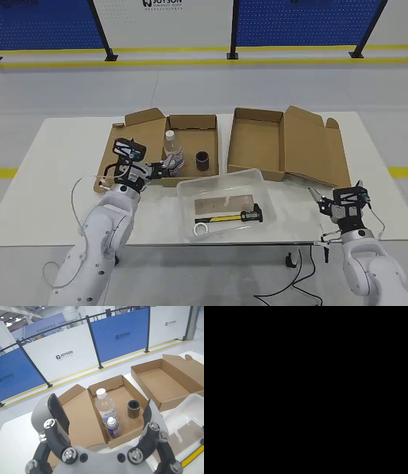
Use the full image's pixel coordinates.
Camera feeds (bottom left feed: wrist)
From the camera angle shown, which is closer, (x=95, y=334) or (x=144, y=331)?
(x=95, y=334)

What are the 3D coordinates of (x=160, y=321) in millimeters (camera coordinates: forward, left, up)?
(2251, -1508, 1771)

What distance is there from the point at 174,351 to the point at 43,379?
11.464 feet

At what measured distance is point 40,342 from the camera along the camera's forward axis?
1.84 m

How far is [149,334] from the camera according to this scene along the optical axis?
7.865 ft

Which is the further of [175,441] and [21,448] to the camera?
[21,448]

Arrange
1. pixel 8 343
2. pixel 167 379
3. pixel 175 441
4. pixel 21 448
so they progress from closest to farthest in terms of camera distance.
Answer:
pixel 175 441, pixel 21 448, pixel 167 379, pixel 8 343

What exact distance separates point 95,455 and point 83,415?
1.142ft

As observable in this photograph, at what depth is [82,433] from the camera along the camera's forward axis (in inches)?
13.01

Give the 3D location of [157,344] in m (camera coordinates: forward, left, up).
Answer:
(2.642, -1.662, 1.358)

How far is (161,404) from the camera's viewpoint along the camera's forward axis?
0.34 m

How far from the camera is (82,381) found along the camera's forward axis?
215.3 centimetres

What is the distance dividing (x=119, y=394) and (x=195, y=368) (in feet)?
1.63

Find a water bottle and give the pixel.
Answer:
(104, 407)

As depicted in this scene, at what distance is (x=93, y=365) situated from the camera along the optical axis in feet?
8.18

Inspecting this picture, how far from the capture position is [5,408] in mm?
2039

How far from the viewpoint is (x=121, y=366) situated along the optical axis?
89.72 inches

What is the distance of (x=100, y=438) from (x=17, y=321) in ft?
10.25
